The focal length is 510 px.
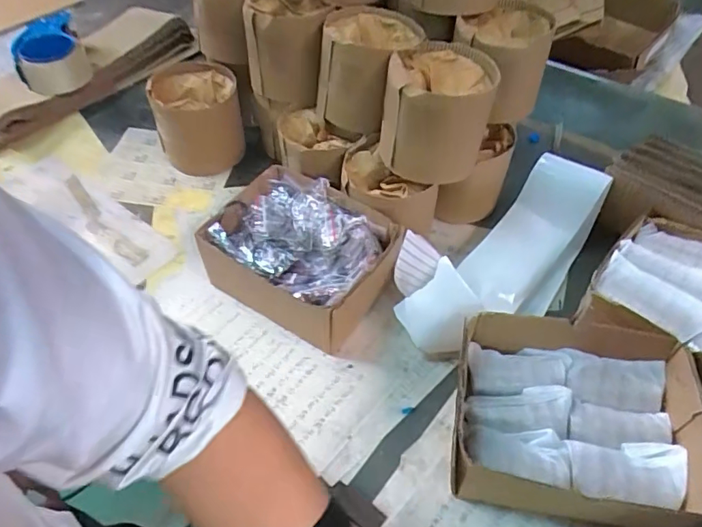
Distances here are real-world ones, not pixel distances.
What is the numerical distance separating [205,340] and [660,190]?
1.722ft

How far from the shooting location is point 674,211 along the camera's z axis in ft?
1.872

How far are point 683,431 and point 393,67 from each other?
1.492 ft

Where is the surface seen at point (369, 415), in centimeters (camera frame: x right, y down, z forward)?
(1.9, 15.6, 52.6)

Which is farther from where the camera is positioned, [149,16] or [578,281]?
[149,16]

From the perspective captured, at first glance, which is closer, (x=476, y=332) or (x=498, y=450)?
(x=498, y=450)

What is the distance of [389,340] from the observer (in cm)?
57.7

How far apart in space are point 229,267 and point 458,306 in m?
0.250

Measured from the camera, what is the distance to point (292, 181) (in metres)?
0.617

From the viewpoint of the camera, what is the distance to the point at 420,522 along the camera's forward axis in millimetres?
462

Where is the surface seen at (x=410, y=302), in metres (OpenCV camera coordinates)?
(0.063, 0.042, 0.544)

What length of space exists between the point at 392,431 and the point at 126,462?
0.299 m

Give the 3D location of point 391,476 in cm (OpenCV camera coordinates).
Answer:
(3.8, 20.3, 48.6)

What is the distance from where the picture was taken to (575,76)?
838 millimetres

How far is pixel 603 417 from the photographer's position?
1.574 feet

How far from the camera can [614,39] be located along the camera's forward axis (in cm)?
117.4

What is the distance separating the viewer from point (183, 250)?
2.170 feet

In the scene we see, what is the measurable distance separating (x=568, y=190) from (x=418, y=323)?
0.250m

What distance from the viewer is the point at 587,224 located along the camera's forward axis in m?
0.616

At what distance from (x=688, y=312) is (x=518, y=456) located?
0.736ft

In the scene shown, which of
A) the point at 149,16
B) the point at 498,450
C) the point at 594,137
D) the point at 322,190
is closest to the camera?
the point at 498,450

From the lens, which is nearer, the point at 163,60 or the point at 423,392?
the point at 423,392

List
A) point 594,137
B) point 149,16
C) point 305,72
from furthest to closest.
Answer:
point 149,16, point 594,137, point 305,72
